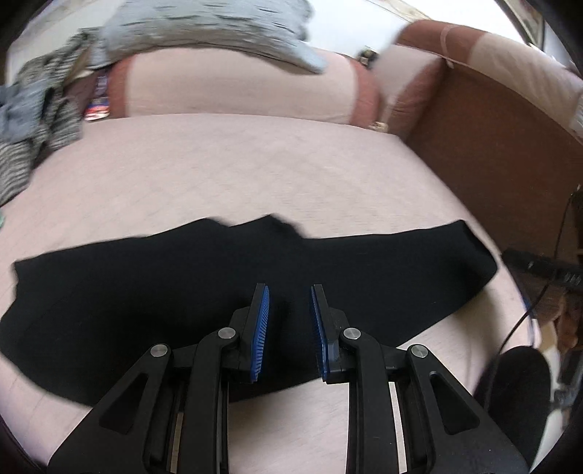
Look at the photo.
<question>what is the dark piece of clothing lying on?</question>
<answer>it's lying on a pale pink padded surface.</answer>
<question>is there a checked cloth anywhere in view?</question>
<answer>yes, there's a checked cloth at the left edge.</answer>
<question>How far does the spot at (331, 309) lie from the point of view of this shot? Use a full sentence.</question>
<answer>The picture puts the spot at (331, 309) at a depth of 9.9 cm.</answer>
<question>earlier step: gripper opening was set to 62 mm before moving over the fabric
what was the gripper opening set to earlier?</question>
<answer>62 mm</answer>
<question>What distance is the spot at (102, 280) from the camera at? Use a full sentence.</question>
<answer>From the viewpoint of this photo, the spot at (102, 280) is 12.7 cm away.</answer>
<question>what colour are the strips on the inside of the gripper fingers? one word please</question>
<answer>blue</answer>
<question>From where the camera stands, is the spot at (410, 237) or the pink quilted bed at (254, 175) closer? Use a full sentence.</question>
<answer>Looking at the spot at (410, 237) and the pink quilted bed at (254, 175), the camera sits closer to the spot at (410, 237).</answer>
